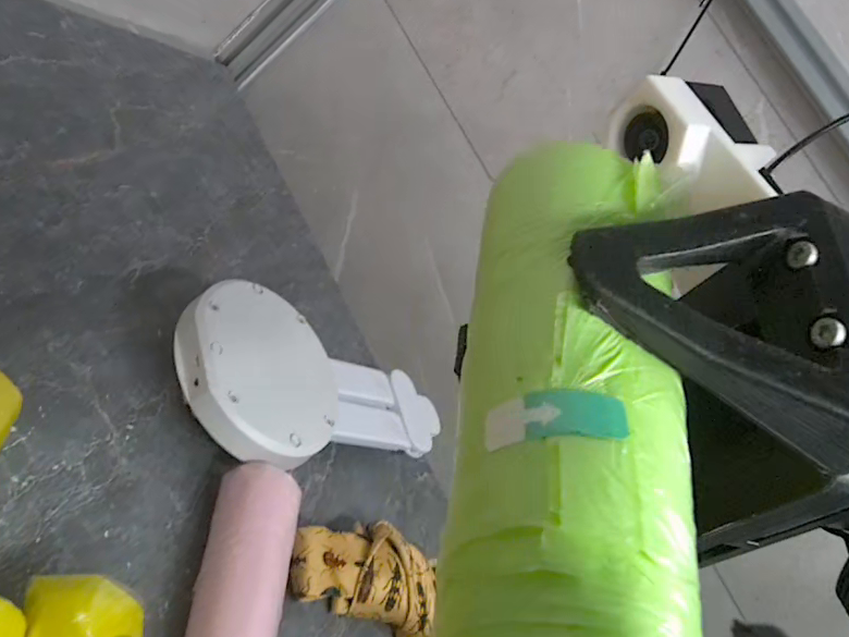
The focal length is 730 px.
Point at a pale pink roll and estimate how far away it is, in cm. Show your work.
Location: (238, 599)
Edges: (192, 595), (280, 614)
Span in pixels = √((280 - 192)² + (614 - 595)²) = 90 px
True span ≈ 4.8 cm
Distance = focal length × true span / span in pixels = 730 × 4.8 / 90 = 38.9 cm
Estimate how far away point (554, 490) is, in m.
0.120
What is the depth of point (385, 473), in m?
0.642
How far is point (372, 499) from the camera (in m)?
0.607
